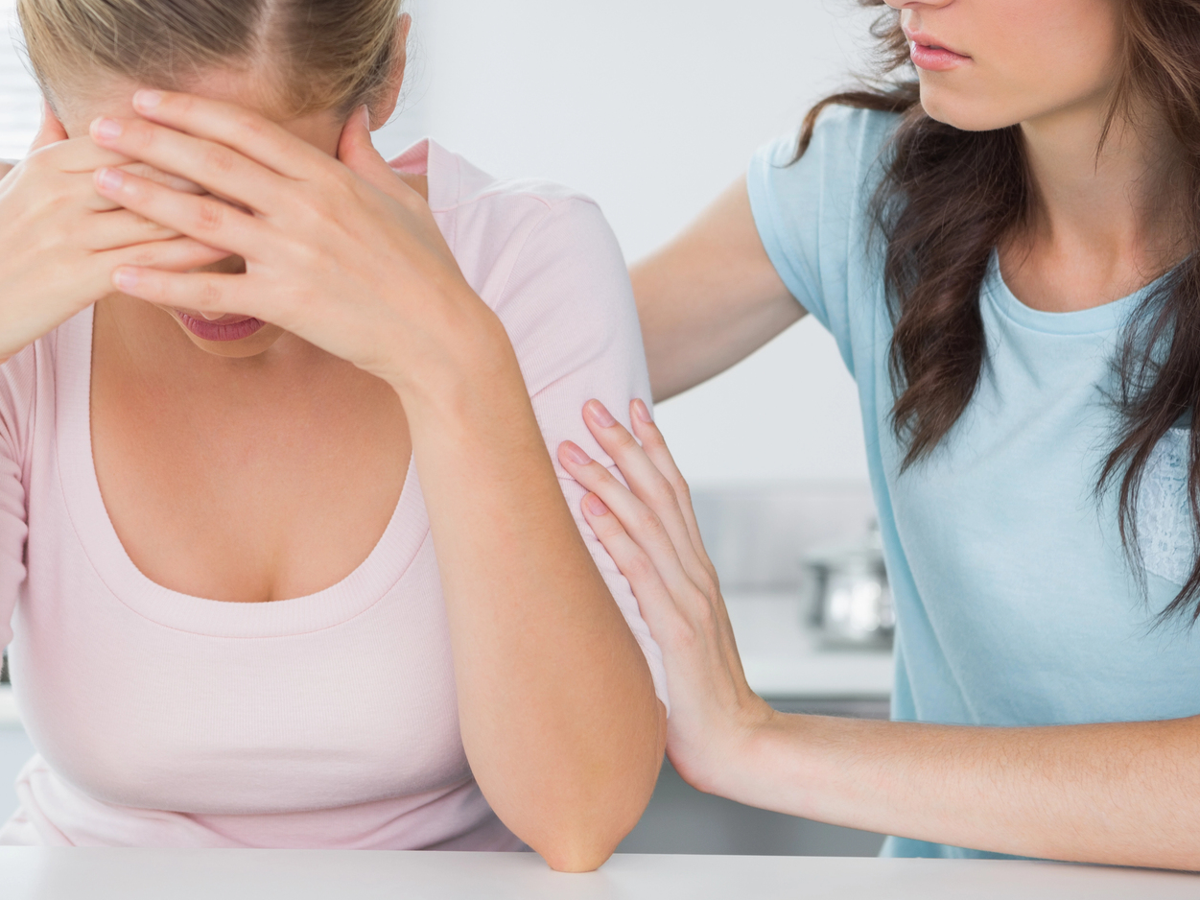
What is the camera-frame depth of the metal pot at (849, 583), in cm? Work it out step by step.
Edges: (873, 518), (873, 649)
Actual span parallel to the image plane ≈ 18.0 cm
Span in the image = 649 - 518 = 131 px
Focal length ≈ 1440 px
Depth = focal length * actual span / span in the image = 1440 * 18.0 / 131 = 197.9 cm
